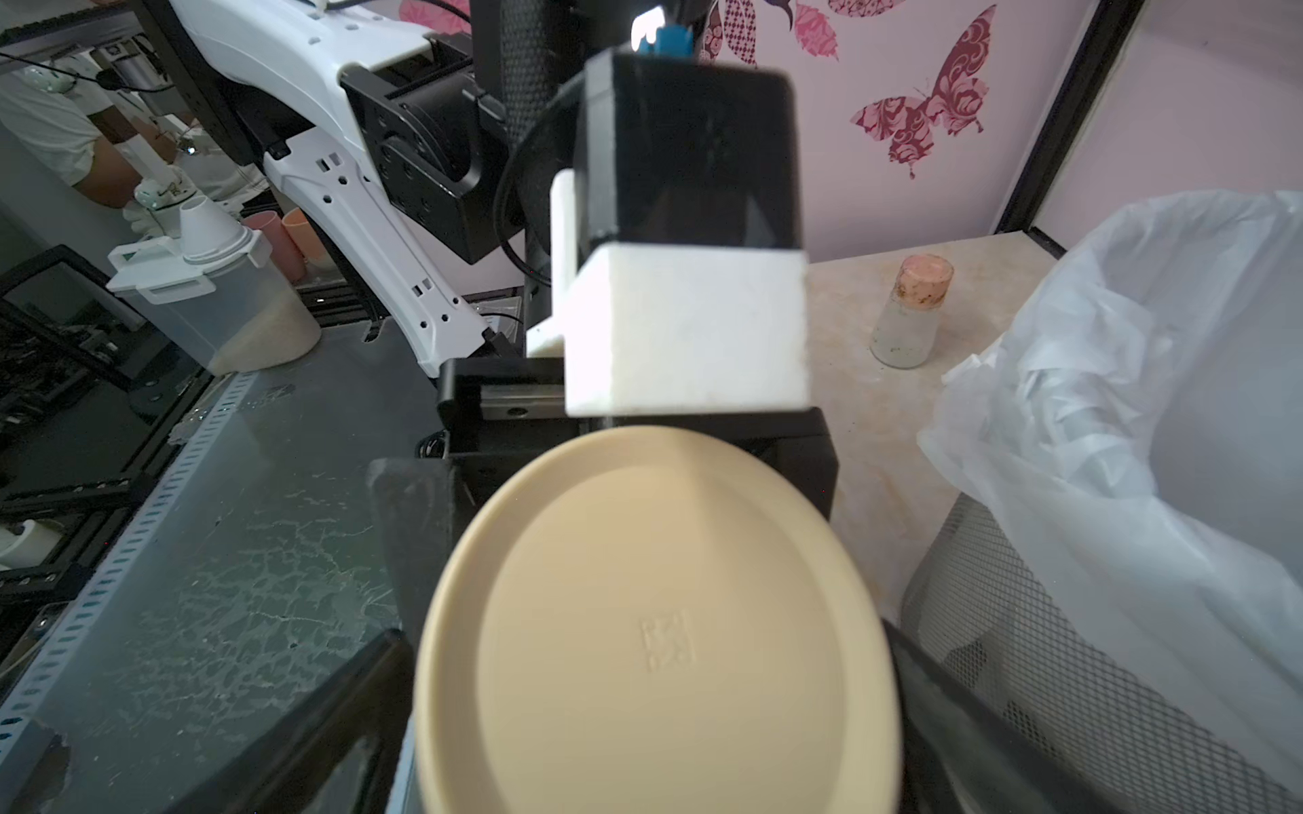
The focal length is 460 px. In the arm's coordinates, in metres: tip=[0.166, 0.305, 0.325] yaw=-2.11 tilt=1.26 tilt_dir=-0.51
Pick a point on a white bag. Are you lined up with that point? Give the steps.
White bag: pixel (1120, 428)
Going straight down, the gripper lands at: (638, 651)
Error right in the image ~ 0.155 m
Error up in the image ~ 0.066 m
Image right, in the arm's axes = (cos(yaw), sin(yaw)) = (cos(-2.11), sin(-2.11)) = (-0.513, -0.858)
Image up, in the arm's axes = (-sin(yaw), cos(yaw)) = (0.858, -0.513)
Move = error right * image right + error up * image up = 0.155 * (-0.513, -0.858) + 0.066 * (0.858, -0.513) = (-0.023, -0.167) m
Target = tip + move = (0.166, 0.305) + (-0.023, -0.167) = (0.143, 0.138) m
Distance to move = sqrt((-0.023)**2 + (-0.167)**2) = 0.169 m
Lined up (within 0.02 m)? 0.169 >= 0.02, so no
